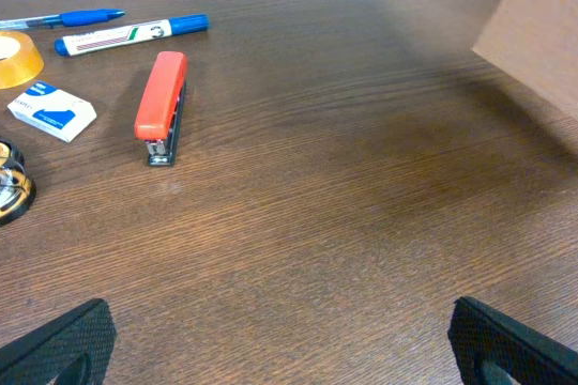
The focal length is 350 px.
Operator: I'm teleoperating. How do I nudge the gripper in its own frame to get to the blue pen at column 79, row 17? Roughly is fine.
Robot: Looks like 20 centimetres left, 8 centimetres up and 30 centimetres forward.
Operator: How should I move — left/right, up/down — so the gripper aims at the blue marker at column 77, row 44? Roughly is fine.
Robot: Go 18 centimetres left and 6 centimetres up.
Operator: What's the along-axis gap between the gripper tips and the blue marker at column 77, row 44? Roughly is fine.
Robot: Roughly 26 centimetres ahead of the tips.
Operator: sideways move needed to align with the red stapler? Roughly is fine.
Robot: About 8 centimetres left, I think.
Operator: What vertical correction in the tool frame aligns the tool tip with the red stapler? Roughly is fine.
Robot: Moving 2 centimetres up aligns it.
